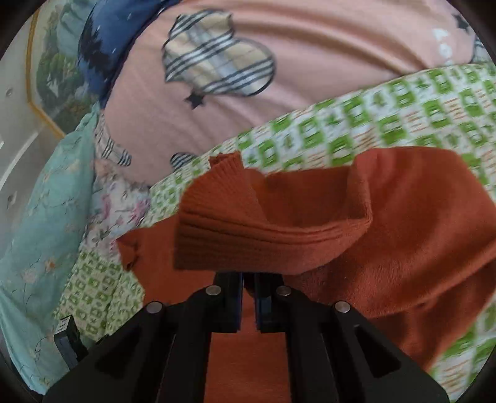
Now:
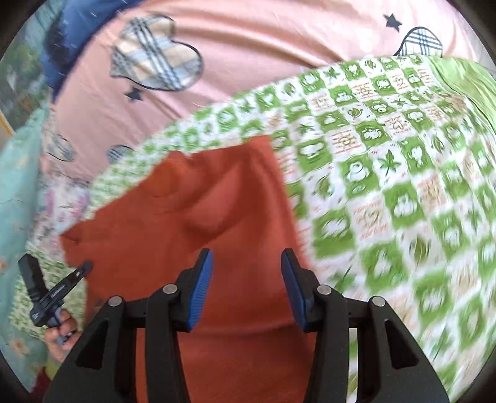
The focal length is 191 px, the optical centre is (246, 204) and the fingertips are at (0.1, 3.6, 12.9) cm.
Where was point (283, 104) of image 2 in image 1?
[375, 119]
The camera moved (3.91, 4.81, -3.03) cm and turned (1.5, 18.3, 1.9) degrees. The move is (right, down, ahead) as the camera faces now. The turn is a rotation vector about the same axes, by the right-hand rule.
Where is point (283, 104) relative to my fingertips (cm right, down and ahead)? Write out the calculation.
Same point in image 1: (375, 119)
Lens distortion: too large to triangulate
Estimated depth: about 27.4 cm
Right of the camera: about 6.1 cm
Down from the camera: about -16.2 cm
Offset = (right, down, depth) - fingertips = (6.1, -16.2, 27.4) - (0.1, 3.6, 12.9) = (6.0, -19.8, 14.5) cm
Is that point where the fingertips would close? no
